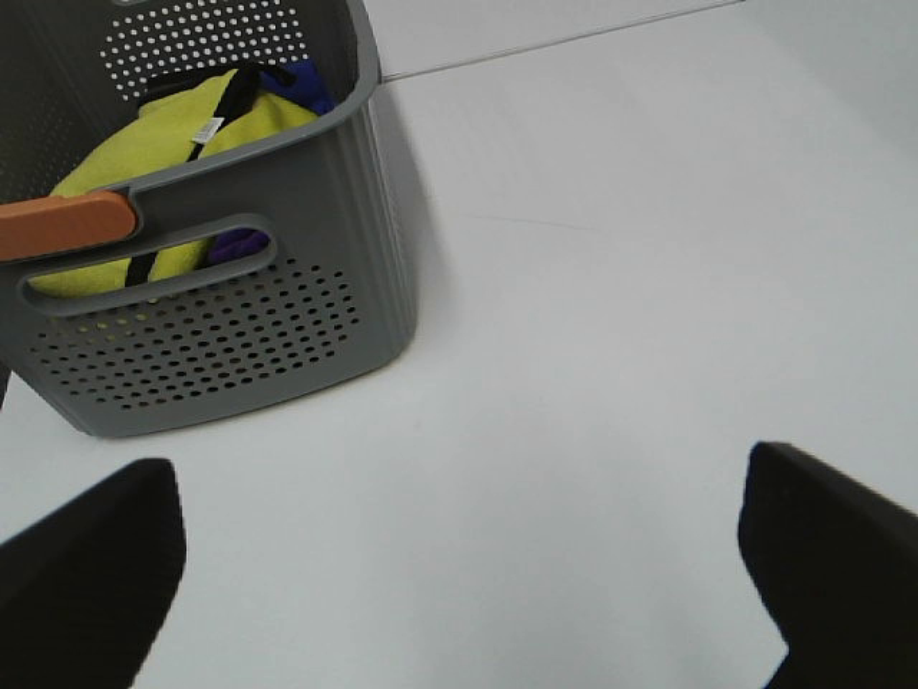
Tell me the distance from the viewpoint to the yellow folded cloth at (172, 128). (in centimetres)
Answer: 47.1 centimeters
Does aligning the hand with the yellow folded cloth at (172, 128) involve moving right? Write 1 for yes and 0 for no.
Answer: 0
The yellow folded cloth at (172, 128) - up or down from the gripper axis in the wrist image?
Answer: Up
